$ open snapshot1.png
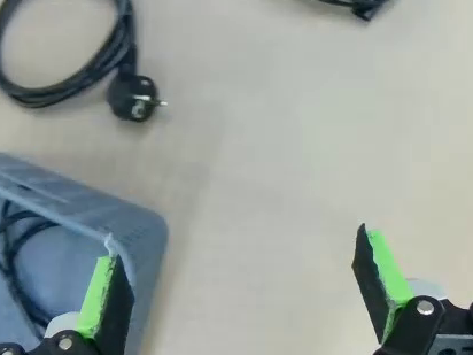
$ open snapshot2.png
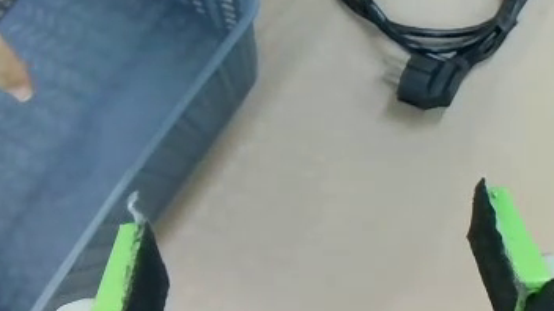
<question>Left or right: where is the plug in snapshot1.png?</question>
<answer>left</answer>
